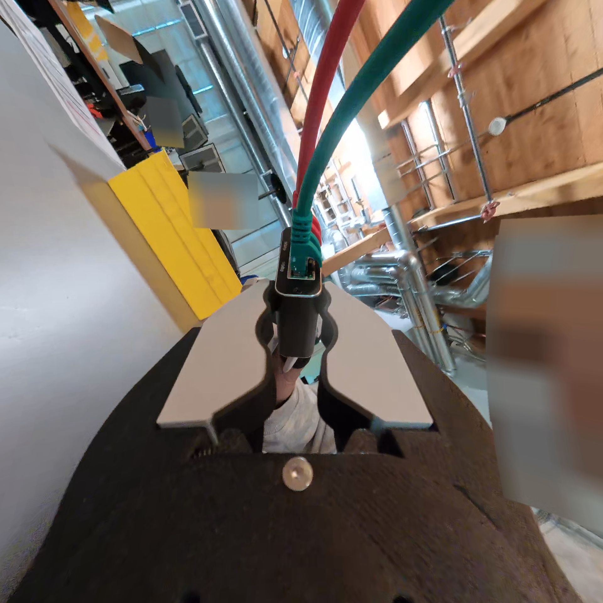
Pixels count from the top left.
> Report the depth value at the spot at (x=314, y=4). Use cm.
It's about 225.3cm away.
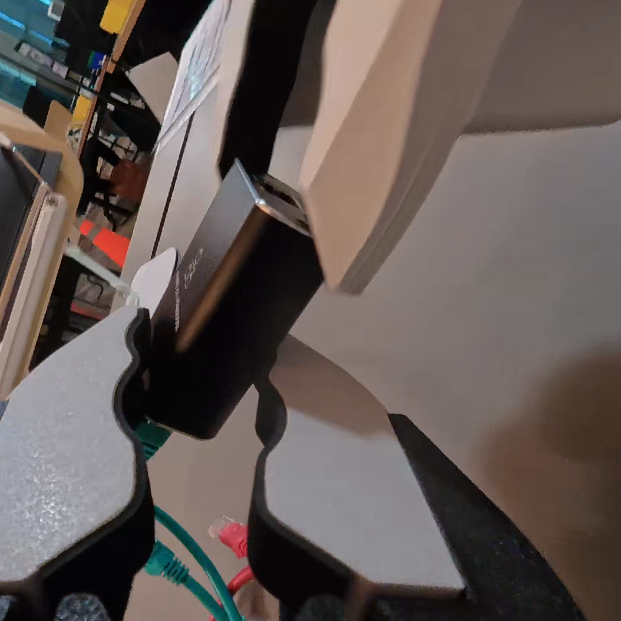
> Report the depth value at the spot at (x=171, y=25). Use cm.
It's about 242.6cm away.
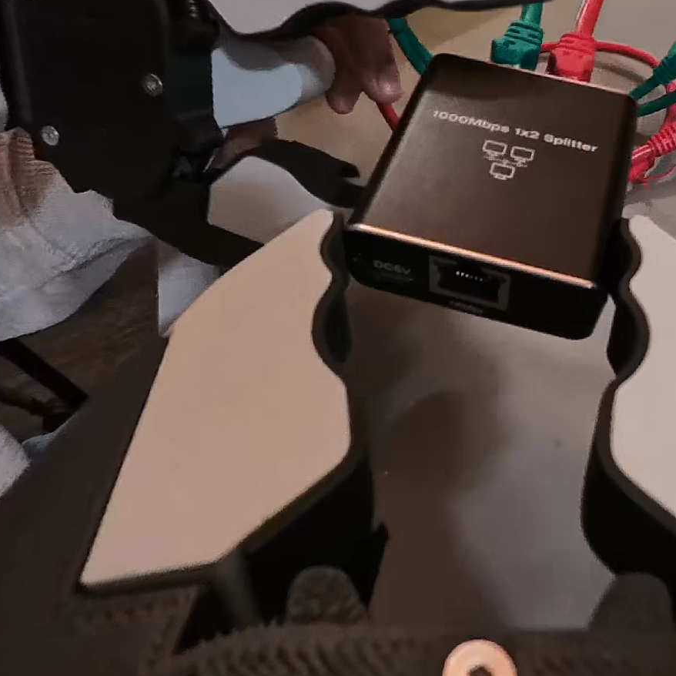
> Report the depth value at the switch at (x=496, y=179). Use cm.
It's about 12.0cm away.
